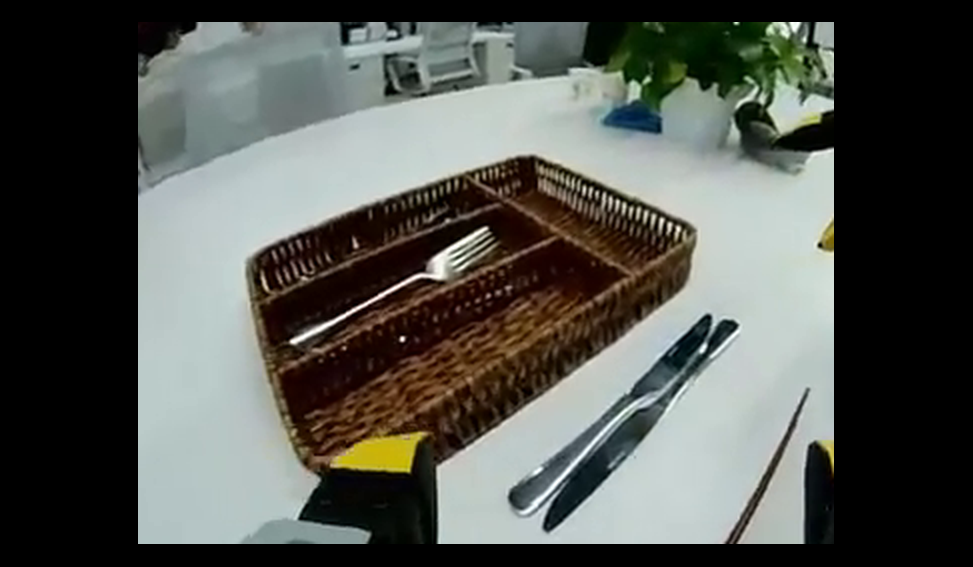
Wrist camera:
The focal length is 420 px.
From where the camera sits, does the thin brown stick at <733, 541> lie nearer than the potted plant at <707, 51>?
Yes.
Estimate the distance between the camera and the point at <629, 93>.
79.2 centimetres.
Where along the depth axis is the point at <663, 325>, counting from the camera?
31.7 centimetres.
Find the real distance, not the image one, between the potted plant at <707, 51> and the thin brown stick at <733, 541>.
63.2 centimetres.
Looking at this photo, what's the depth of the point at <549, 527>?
20.4 centimetres.
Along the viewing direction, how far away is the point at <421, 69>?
235.3 centimetres.
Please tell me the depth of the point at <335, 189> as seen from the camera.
58.9 centimetres.
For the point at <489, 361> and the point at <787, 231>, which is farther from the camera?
The point at <787, 231>.
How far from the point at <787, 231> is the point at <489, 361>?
39.0 centimetres.
